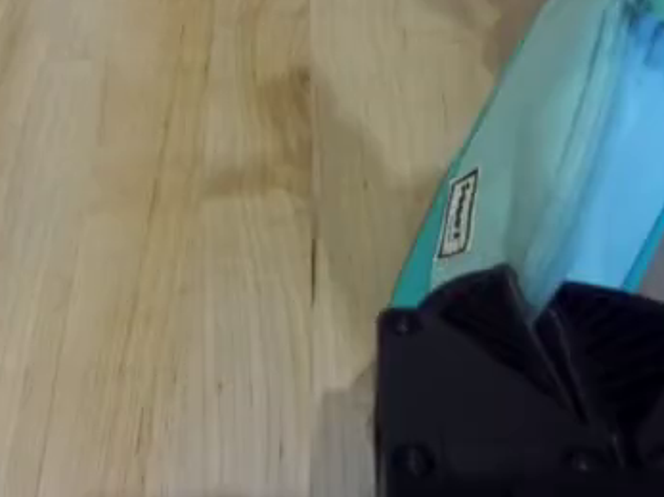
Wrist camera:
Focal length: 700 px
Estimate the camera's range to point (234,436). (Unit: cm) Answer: 25.2 centimeters, roughly.
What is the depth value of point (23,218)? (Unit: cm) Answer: Roughly 28.6 centimeters from the viewpoint.
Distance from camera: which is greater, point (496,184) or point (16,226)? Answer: Farther: point (16,226)
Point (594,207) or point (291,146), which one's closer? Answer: Point (594,207) is the nearer one.
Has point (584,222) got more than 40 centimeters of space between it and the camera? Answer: No
